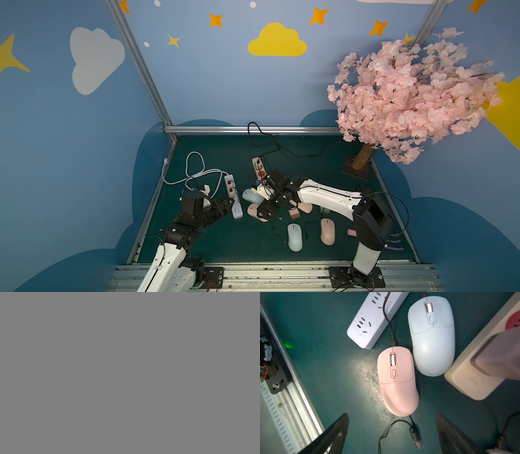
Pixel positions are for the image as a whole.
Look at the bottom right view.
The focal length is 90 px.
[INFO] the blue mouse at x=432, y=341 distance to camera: 12 cm.
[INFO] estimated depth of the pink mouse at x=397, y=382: 13 cm.
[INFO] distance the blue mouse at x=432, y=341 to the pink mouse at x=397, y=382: 7 cm.
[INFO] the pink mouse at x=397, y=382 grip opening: 5 cm.
